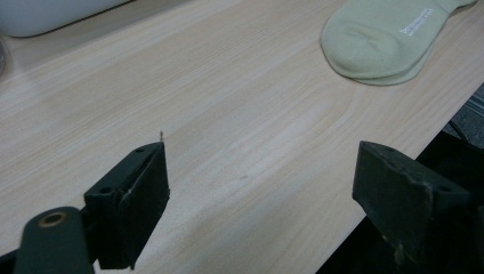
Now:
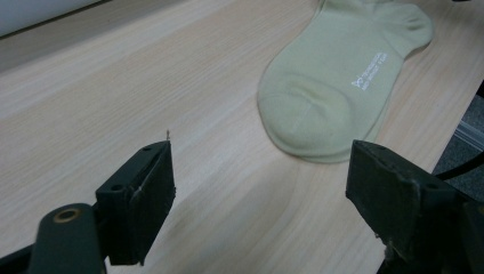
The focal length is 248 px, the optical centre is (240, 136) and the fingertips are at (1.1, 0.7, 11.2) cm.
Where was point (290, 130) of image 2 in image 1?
[349, 58]
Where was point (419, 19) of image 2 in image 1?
out of view
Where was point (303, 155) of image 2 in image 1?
[358, 78]
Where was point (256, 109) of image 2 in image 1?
[319, 48]
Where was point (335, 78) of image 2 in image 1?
[385, 26]
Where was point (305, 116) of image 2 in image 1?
[361, 48]
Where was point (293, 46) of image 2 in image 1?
[349, 3]
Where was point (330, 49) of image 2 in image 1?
[380, 6]
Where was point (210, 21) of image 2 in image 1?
out of view
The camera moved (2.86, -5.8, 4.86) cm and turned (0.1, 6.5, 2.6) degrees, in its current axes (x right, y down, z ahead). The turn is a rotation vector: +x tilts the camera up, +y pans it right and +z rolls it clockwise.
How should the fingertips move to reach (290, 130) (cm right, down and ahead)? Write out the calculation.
In image 1: (349, 58)
Lens distortion: small
Without the rotation = (349, 58) rotated by (-0.1, -6.5, -2.6) degrees = (313, 58)
Parallax in y = 58 - 130 = -72 px
Pixels from centre = 58 - 136 = -78 px
Depth = (focal length * move down - pixels from centre * move ahead) / parallax = (248 * (-5.8) - (-78) * 4.86) / (-72) = (-1438.4 - (-379.08)) / (-72) = -1059.32 / (-72) = 14.7 cm
Right of the camera = (x - centre x) * depth / focal length = (290 - 240) * 14.7 / 248 = 3.0 cm
Down from the camera = (y - centre y) * depth / focal length = (130 - 136) * 14.7 / 248 = -0.4 cm
Offset = (right, down, depth) - fingertips = (3.0, -0.4, 14.7) - (1.1, 0.7, 11.2) = (1.9, -1.1, 3.5) cm
Between the fingers? no
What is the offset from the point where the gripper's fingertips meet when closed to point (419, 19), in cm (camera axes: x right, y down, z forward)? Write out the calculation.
In image 1: out of view, so can't triangulate
Depth ≈ 22.0 cm
Right of the camera ≈ 16.1 cm
Down from the camera ≈ -10.5 cm
Offset = (right, down, depth) - fingertips = (16.1, -10.5, 22.0) - (1.1, 0.7, 11.2) = (15.0, -11.2, 10.8) cm
Between the fingers? no
